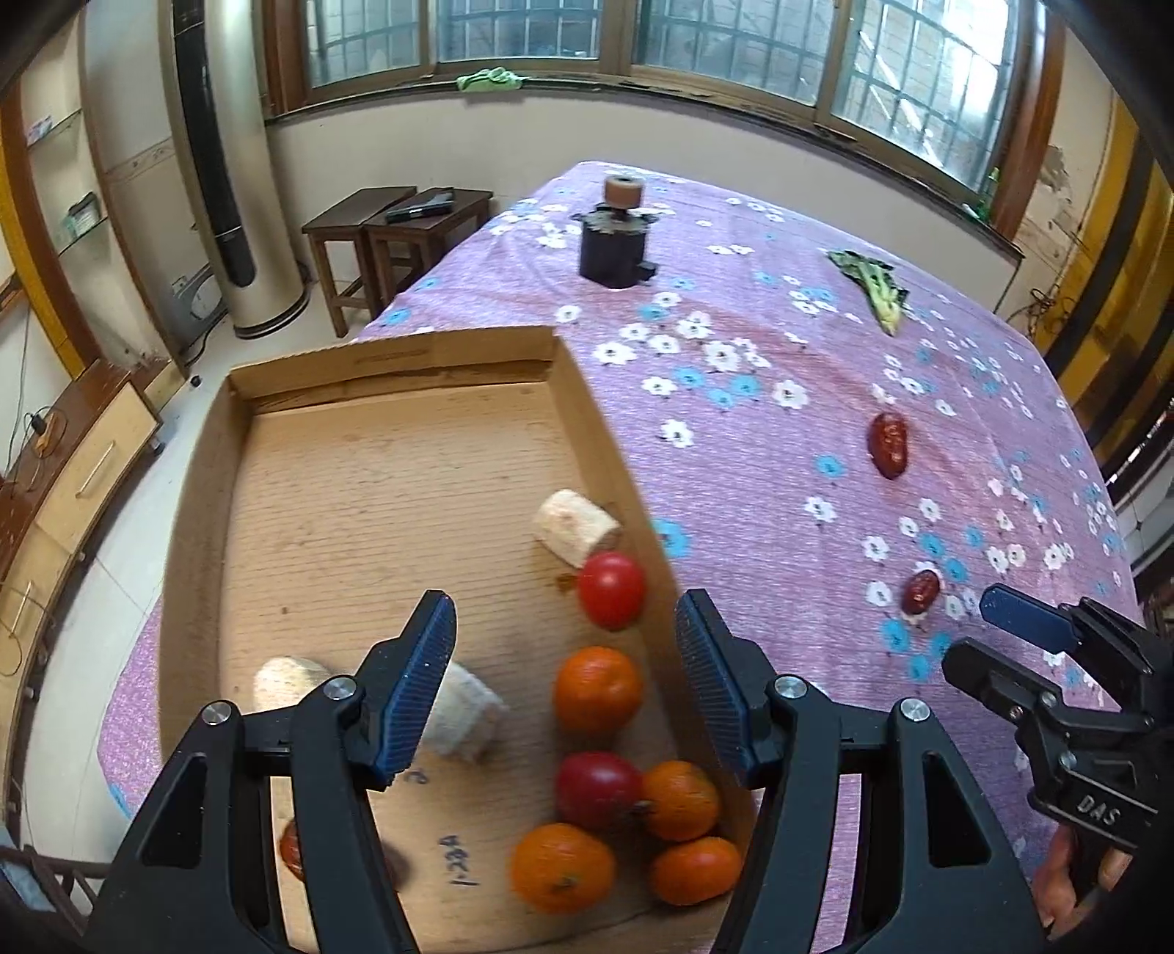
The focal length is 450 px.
Operator: If I poke the left side of the dried red date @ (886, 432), as seen in the image, does it move closer to the red tomato @ (609, 577)?
Robot: no
Operator: For a viewer looking at a mirror reflection of this photo, which item sits on the left-hand side, the red tomato @ (609, 577) or the dried red date?
Robot: the dried red date
Operator: The cardboard tray @ (365, 475) lands on which side, left or right, if the image is flipped side-to-side?
Robot: right
